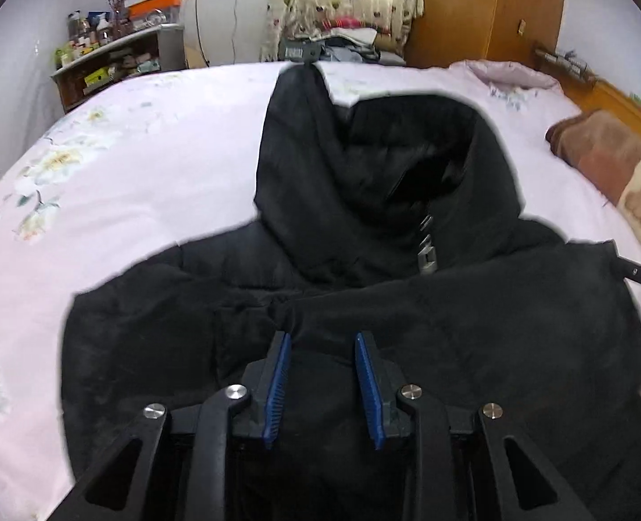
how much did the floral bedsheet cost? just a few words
can't tell from a photo

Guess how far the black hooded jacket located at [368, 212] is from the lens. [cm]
20

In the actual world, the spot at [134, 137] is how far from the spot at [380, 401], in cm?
46

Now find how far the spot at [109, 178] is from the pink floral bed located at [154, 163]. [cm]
6

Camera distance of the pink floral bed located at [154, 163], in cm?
28

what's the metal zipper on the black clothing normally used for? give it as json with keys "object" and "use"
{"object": "zipper", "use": "opening and closing the garment"}

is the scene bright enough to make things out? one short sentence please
yes, the room is well lit and the main things are easy to make out.

